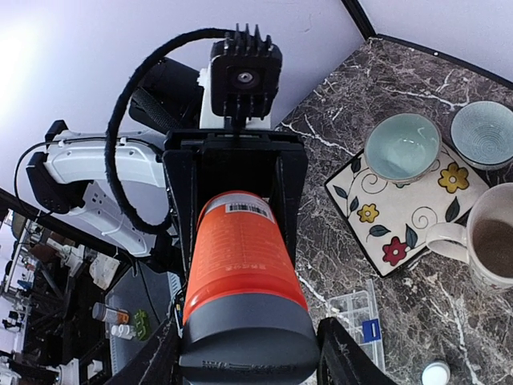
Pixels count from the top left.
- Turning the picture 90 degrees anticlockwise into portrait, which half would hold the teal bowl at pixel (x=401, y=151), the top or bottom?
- Top.
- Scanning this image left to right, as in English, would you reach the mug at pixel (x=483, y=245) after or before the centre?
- After.
